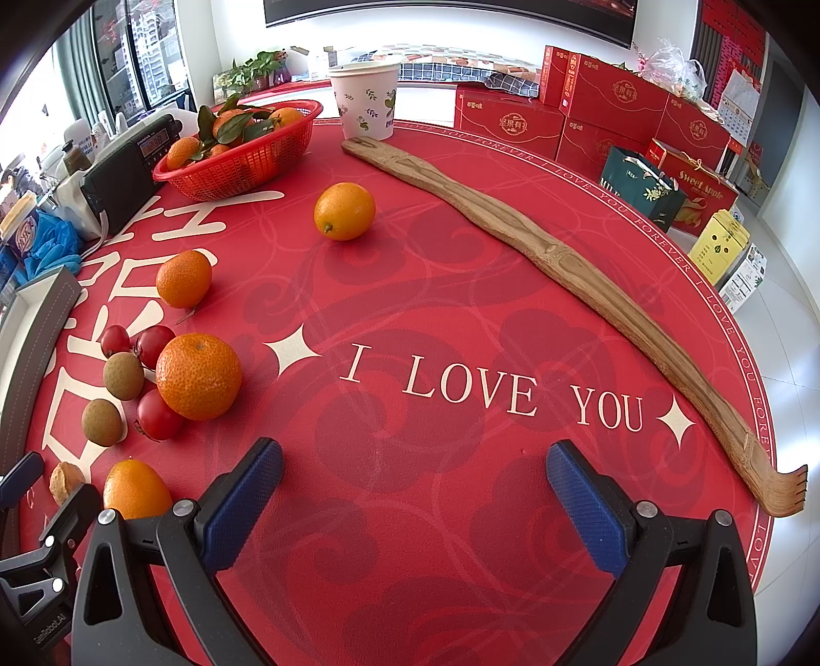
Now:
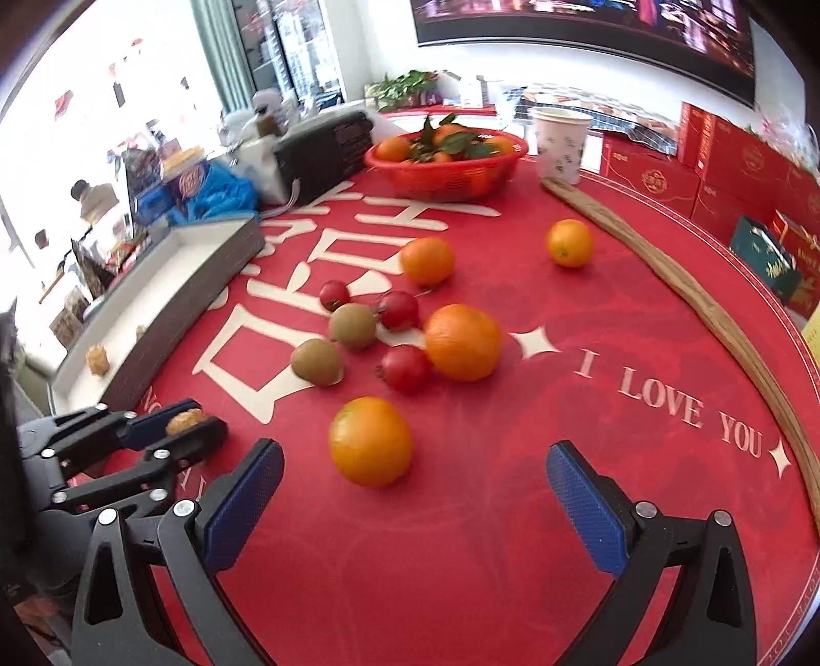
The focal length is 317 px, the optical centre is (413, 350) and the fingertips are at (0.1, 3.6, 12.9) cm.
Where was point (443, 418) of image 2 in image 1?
[202, 464]
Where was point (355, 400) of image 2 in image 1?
[116, 465]
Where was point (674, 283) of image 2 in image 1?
[495, 228]
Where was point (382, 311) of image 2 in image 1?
[139, 353]
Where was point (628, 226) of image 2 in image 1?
[439, 173]
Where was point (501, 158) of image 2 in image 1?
[277, 132]
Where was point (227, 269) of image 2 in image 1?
[51, 329]
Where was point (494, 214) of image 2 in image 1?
[279, 196]
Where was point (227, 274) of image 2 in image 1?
[52, 334]
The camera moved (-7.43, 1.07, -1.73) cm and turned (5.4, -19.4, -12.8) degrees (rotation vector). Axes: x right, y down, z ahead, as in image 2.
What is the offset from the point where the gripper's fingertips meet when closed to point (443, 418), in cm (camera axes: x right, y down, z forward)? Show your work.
Same point in image 1: (202, 464)
Lens distortion: too large to triangulate
Depth by eye ≈ 14.7 cm
Right of the camera = (x - centre x) × depth / focal length = (443 - 413) × 14.7 / 317 = 1.4 cm
Down from the camera = (y - centre y) × depth / focal length = (418 - 350) × 14.7 / 317 = 3.2 cm
From the fingertips = (right, down, depth) - fingertips = (1.4, 3.2, 14.7) - (0.1, 3.6, 12.9) = (1.3, -0.4, 1.8) cm
Would the fingertips close on that exact spot? no
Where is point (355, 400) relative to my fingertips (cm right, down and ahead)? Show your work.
Same point in image 1: (116, 465)
Lens distortion: too large to triangulate
Depth by eye ≈ 13.0 cm
Right of the camera = (x - centre x) × depth / focal length = (355 - 413) × 13.0 / 317 = -2.4 cm
Down from the camera = (y - centre y) × depth / focal length = (400 - 350) × 13.0 / 317 = 2.1 cm
From the fingertips = (right, down, depth) - fingertips = (-2.4, 2.1, 13.0) - (0.1, 3.6, 12.9) = (-2.5, -1.5, 0.1) cm
Would the fingertips close on that exact spot? maybe
